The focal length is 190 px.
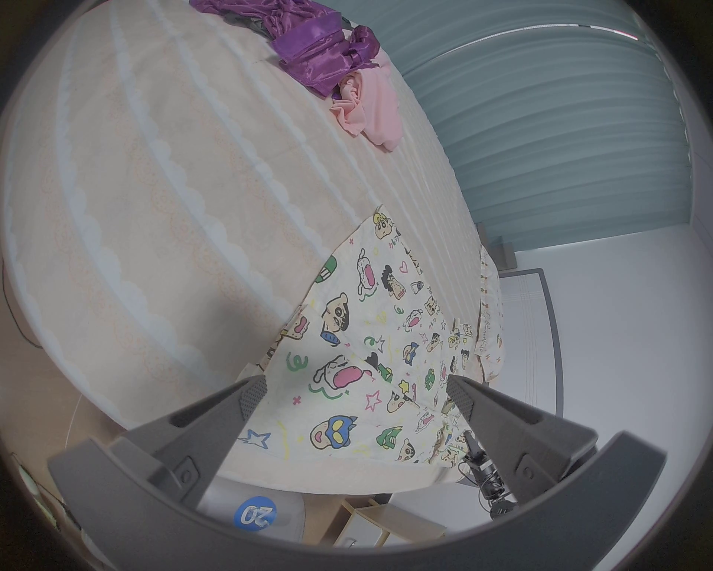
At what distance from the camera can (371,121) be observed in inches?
10.89

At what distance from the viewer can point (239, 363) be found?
0.421ft

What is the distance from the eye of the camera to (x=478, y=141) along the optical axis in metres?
0.986

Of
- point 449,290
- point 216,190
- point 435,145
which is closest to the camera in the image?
point 216,190

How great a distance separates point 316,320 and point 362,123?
32.4 centimetres

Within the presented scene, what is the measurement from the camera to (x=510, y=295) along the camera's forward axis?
1.169 m

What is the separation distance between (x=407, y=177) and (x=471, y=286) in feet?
1.929

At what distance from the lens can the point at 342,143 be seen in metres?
0.255

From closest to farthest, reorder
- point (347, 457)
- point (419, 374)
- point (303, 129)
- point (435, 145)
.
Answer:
point (347, 457)
point (303, 129)
point (419, 374)
point (435, 145)

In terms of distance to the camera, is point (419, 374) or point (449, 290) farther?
point (449, 290)

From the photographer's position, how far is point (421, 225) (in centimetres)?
42.0

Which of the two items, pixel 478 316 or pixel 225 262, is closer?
pixel 225 262

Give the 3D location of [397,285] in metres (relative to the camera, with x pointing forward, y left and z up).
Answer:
(0.301, -0.067, 0.000)

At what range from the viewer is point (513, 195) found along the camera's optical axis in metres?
1.144

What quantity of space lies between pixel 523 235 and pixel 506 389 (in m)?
1.312

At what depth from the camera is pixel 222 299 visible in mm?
126

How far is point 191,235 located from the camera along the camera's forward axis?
0.113m

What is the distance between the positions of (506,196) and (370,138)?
59.36 inches

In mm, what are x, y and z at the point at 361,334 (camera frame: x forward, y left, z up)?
(226, -8, -58)

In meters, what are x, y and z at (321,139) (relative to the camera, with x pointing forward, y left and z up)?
(0.224, 0.046, 0.200)

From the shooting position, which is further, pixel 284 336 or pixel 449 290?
pixel 449 290

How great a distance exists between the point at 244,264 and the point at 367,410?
19.4 centimetres

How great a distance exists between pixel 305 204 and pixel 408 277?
21.2 centimetres
